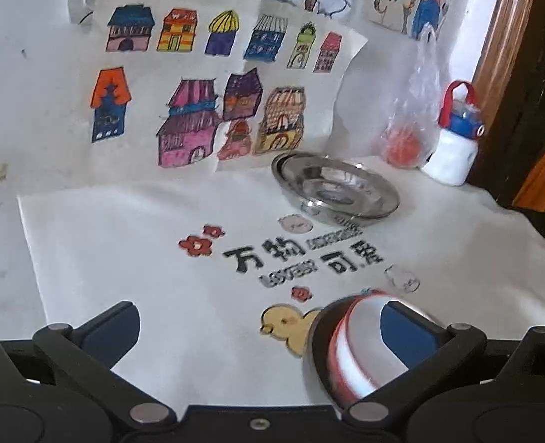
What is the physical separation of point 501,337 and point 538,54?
747 millimetres

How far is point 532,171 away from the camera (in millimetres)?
903

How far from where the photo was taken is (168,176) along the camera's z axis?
0.444 metres

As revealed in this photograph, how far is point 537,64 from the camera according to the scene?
0.702 metres

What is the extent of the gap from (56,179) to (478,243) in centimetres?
57.7

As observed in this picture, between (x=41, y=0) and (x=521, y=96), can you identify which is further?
(x=521, y=96)

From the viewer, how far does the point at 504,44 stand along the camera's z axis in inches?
23.59

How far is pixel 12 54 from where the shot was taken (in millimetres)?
257

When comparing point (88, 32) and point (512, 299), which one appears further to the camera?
point (512, 299)

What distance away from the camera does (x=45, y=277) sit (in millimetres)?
266

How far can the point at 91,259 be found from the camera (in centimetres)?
30.0

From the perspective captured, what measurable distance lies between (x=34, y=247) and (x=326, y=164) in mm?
397

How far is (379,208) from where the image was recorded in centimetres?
46.3

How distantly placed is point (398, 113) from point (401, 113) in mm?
11

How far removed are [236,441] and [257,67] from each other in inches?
17.73

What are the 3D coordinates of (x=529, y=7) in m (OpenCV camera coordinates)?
(0.530, -0.430, 0.535)

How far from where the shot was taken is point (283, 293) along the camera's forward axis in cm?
33.1

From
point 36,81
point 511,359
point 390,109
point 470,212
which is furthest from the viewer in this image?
point 390,109

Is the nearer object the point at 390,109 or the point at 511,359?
the point at 511,359

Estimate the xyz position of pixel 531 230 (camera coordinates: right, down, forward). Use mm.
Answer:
(509, 19, 607)

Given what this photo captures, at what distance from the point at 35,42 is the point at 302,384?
0.371 meters

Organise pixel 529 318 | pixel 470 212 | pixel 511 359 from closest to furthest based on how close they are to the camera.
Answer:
pixel 511 359
pixel 529 318
pixel 470 212

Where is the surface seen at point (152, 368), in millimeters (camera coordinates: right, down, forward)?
(-81, 101, 234)
